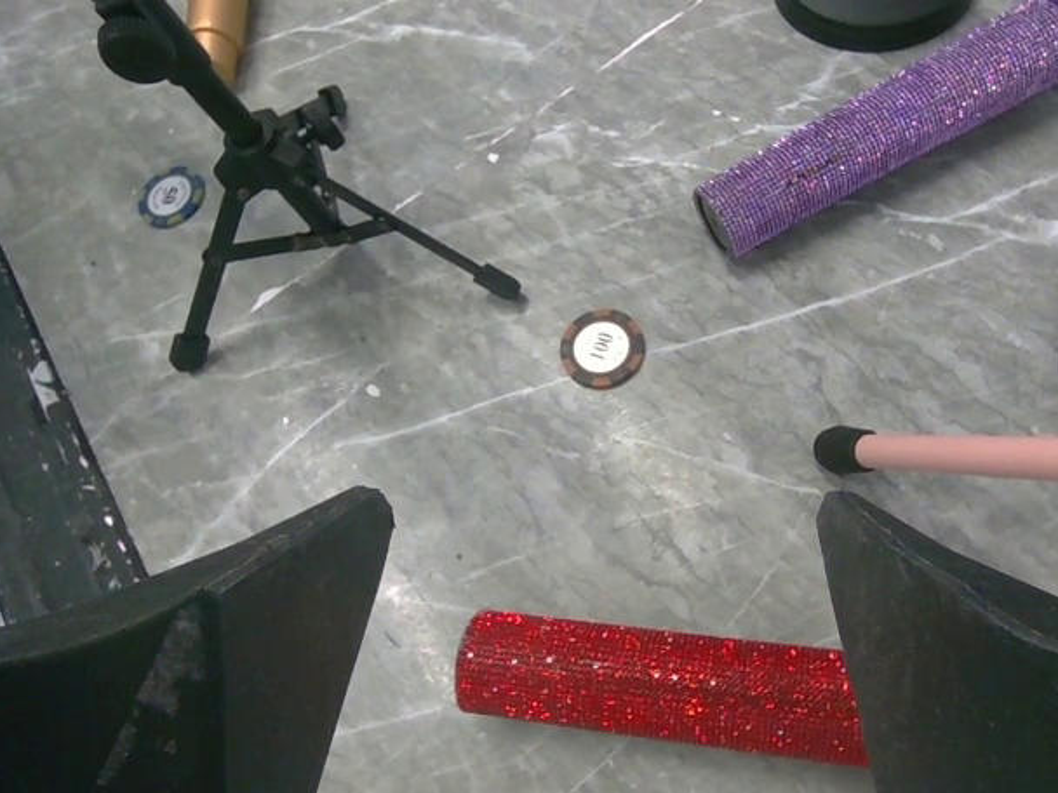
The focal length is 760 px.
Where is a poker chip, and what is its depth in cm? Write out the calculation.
Pixel: (604, 348)
Edges: (561, 349), (644, 349)
Apparent size = 644 - 561 = 83 px
True size ≈ 4.0 cm
Distance = focal length * true size / apparent size = 760 * 4.0 / 83 = 36.6 cm
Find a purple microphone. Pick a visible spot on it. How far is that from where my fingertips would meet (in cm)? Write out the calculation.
Where the fingertips would meet: at (596, 509), depth ≈ 14.9 cm
Purple microphone: at (917, 117), depth ≈ 33.8 cm
Ahead = object depth - fingertip depth = 33.8 - 14.9 = 18.9 cm
Right of the fingertips ≈ 13.7 cm
Down from the fingertips ≈ -15.2 cm
Total distance = sqrt(ahead^2 + right^2 + down^2) = sqrt(18.9^2 + 13.7^2 + (-15.2)^2) = 27.9 cm
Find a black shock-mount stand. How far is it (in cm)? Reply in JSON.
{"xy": [272, 160], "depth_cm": 32.1}
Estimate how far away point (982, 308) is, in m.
0.34
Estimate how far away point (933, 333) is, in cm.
33.8
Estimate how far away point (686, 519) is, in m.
0.32
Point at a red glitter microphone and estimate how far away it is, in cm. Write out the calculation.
Pixel: (752, 696)
Edges: (659, 737), (672, 632)
Apparent size = sqrt((672 - 659)^2 + (737 - 632)^2) = 106 px
True size ≈ 3.6 cm
Distance = focal length * true size / apparent size = 760 * 3.6 / 106 = 25.8 cm
